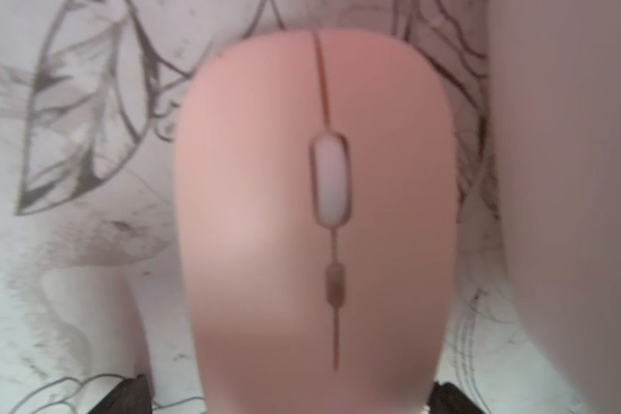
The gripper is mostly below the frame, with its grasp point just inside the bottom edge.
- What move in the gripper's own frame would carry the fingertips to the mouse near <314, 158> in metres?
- About 0.004 meters to the right, 0.065 meters up and 0.001 meters forward.
